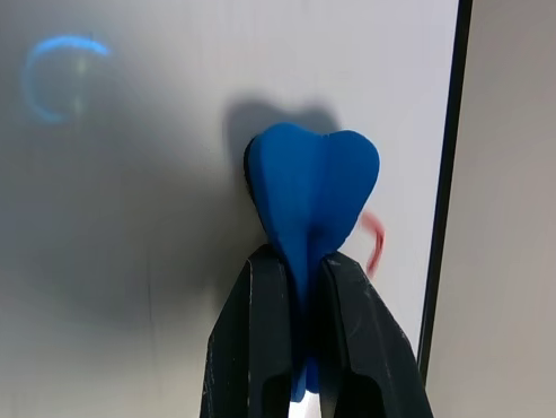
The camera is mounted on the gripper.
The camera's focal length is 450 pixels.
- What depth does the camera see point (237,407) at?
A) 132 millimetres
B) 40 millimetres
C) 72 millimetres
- C
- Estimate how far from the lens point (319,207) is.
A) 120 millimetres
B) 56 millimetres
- A
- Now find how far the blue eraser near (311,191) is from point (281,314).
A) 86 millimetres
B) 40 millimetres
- B
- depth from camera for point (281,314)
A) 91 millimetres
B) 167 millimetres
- A
